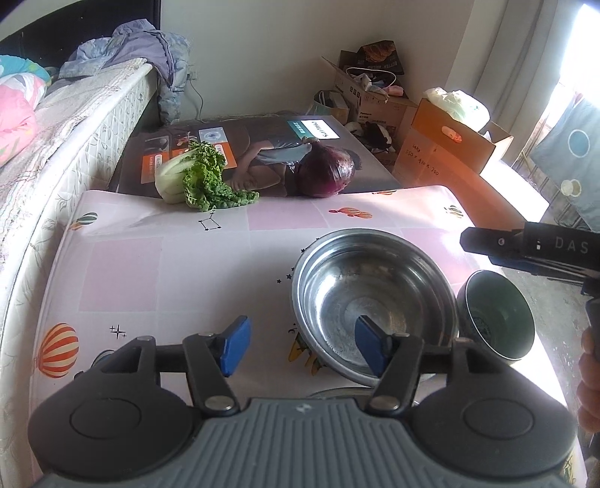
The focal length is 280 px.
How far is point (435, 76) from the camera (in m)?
1.04
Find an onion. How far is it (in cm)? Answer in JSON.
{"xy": [326, 170], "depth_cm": 41.2}
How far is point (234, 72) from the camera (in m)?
1.28
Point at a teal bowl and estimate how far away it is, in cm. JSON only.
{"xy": [497, 317], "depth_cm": 27.8}
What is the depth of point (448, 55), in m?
0.92
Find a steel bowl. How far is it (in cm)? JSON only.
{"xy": [351, 273], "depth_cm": 29.4}
